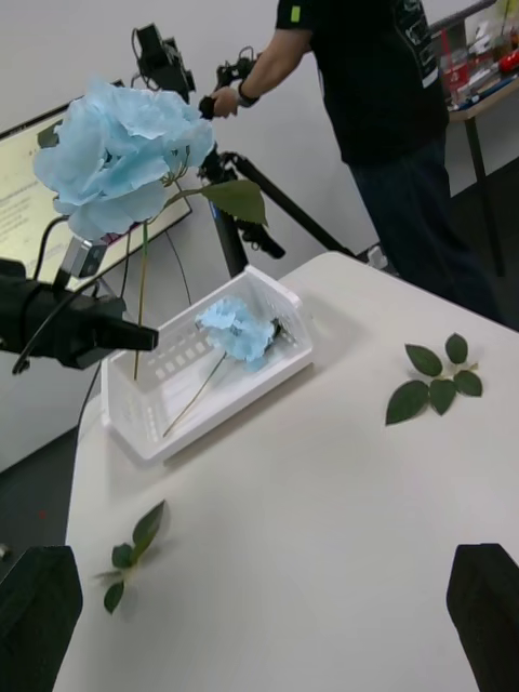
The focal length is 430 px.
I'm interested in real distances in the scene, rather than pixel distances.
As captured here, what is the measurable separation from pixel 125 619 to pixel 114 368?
0.460 m

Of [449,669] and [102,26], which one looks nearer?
[449,669]

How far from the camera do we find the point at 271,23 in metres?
1.884

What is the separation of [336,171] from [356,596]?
2.272 m

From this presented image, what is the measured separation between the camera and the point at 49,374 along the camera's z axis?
2.401 meters

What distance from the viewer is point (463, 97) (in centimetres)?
158.5

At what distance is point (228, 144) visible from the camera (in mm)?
2106

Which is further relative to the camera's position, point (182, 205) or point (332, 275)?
point (182, 205)

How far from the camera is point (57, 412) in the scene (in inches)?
98.98

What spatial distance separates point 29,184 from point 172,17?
0.930 m

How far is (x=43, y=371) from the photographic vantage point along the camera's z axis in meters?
2.387

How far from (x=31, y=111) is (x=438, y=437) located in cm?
203.4

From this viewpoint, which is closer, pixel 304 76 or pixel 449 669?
pixel 449 669

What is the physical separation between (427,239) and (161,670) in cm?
110.9

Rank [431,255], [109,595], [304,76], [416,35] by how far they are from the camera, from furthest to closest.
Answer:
[304,76]
[431,255]
[416,35]
[109,595]

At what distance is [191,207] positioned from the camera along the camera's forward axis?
2172 mm

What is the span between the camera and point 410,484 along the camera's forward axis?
0.468 metres

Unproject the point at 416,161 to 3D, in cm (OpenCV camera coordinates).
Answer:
(40.5, -46.3, 105.0)

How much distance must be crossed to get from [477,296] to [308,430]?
0.907 meters

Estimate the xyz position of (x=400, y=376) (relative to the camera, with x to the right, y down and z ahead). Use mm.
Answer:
(208, 42, 605)

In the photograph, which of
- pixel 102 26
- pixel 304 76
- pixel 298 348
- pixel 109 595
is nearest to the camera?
pixel 109 595

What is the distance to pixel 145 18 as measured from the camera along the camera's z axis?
5.756 ft

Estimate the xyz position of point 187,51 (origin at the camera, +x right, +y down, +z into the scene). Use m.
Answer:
(-0.292, -1.301, 1.846)
